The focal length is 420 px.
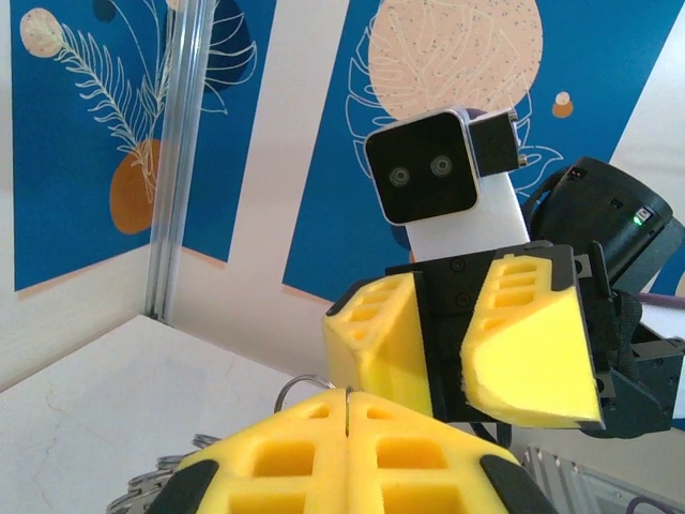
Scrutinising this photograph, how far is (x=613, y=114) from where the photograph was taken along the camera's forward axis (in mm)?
560

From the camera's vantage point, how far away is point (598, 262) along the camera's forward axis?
16.7 centimetres

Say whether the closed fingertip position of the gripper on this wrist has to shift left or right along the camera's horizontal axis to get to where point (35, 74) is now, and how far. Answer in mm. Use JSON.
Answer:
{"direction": "left", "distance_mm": 346}

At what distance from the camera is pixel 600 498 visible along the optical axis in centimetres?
63.8

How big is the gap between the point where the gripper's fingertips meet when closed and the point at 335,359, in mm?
34

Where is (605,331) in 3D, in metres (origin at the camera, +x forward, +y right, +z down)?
(0.163, 0.102, 0.029)

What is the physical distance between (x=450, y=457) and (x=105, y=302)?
0.762 m

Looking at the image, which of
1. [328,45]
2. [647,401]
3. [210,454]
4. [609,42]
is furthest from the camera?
[328,45]

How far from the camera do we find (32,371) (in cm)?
59.6

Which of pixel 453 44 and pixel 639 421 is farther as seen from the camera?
pixel 453 44

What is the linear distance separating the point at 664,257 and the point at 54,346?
0.735 m

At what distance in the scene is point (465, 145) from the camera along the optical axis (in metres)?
0.167

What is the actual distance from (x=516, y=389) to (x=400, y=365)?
1.76 inches

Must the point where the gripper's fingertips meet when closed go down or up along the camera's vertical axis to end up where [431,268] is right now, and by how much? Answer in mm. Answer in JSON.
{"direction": "up", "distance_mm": 30}

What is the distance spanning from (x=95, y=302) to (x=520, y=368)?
2.405 feet

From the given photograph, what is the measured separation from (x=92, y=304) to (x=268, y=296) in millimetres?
284

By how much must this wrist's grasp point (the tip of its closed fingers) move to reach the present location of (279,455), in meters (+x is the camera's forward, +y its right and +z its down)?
(-0.021, -0.012, -0.001)

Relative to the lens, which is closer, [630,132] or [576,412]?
[576,412]

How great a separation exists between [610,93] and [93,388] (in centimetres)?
81.4

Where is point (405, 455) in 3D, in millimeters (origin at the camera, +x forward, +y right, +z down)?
(72, 11, 34)

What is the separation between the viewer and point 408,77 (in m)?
0.616

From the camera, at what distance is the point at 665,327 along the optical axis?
0.868 ft

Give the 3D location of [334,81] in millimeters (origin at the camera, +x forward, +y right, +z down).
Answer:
(644, -13, -267)

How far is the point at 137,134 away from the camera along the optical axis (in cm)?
64.7

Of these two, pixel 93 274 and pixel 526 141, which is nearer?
pixel 526 141

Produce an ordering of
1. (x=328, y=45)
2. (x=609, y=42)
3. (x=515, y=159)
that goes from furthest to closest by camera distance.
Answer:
(x=328, y=45) → (x=609, y=42) → (x=515, y=159)

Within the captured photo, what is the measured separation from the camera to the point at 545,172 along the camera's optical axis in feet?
1.972
